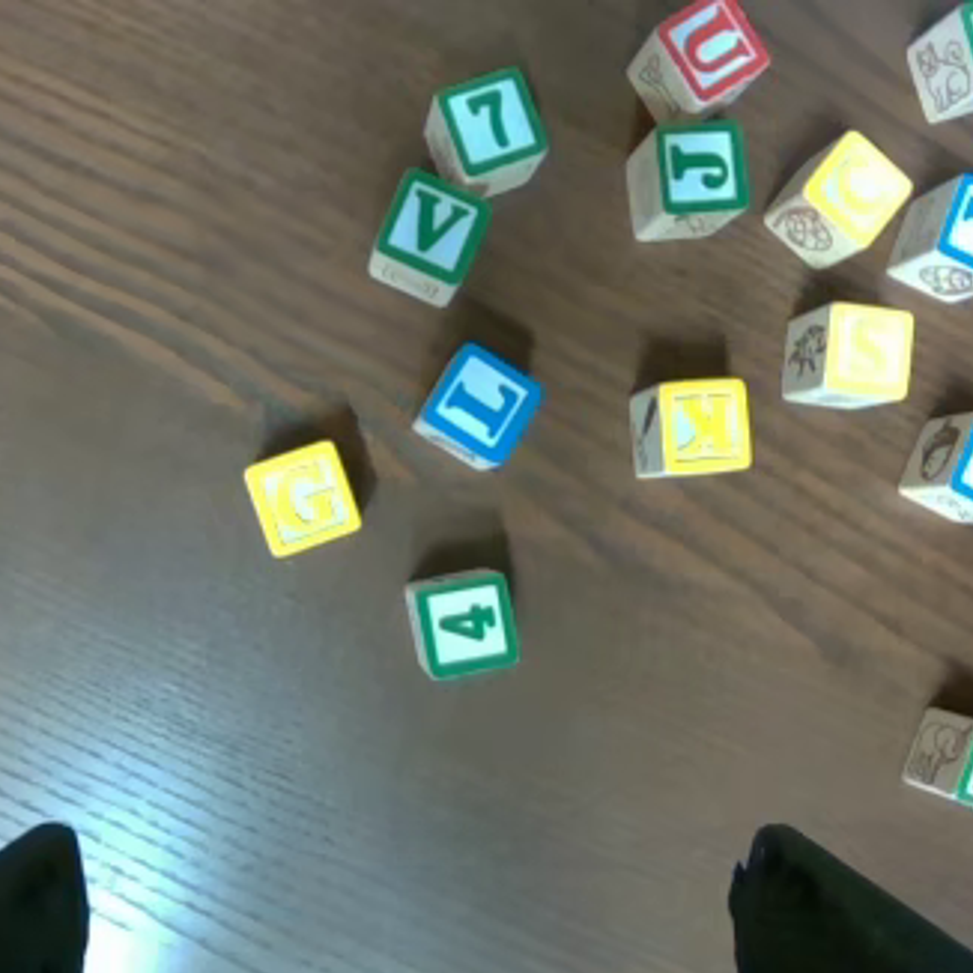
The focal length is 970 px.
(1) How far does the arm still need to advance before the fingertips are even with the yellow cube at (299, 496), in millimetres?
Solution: Approximately 212 millimetres.
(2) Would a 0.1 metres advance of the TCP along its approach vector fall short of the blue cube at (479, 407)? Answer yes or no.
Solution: Yes.
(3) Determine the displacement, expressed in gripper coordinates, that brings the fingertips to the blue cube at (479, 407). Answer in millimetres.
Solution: The gripper should go 24 millimetres right, 28 millimetres down and 230 millimetres forward.
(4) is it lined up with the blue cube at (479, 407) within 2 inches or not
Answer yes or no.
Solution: Yes.
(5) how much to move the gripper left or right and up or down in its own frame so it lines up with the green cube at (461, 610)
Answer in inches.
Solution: Go 0.7 inches right and 3.4 inches down.
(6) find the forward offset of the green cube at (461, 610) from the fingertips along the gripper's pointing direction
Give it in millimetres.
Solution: It's 201 millimetres.
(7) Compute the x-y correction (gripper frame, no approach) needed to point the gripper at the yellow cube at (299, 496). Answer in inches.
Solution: Move 1.3 inches left and 2.0 inches down.
